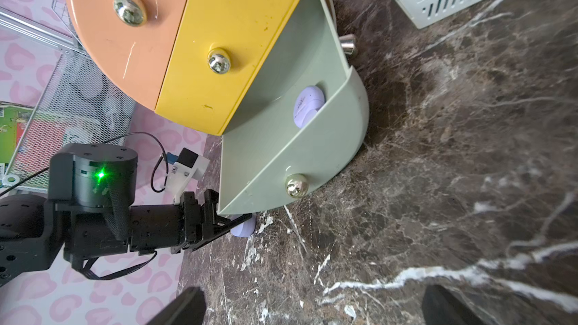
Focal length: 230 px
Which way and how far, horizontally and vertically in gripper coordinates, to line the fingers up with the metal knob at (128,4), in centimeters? 14.7 to the left and 11.7 up
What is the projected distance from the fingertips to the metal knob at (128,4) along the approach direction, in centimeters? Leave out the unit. 15.4
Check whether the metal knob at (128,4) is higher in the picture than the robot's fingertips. yes
